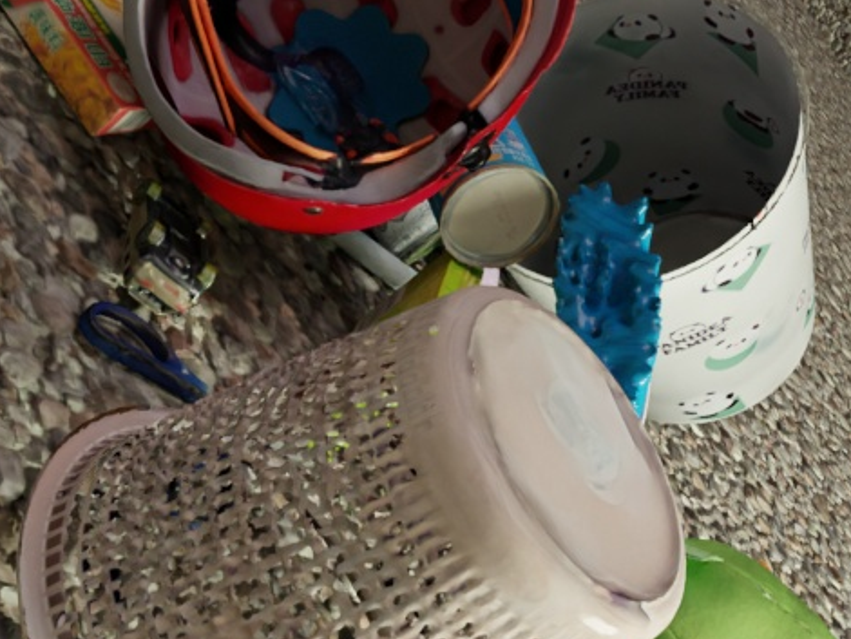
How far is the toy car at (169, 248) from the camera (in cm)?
83.5
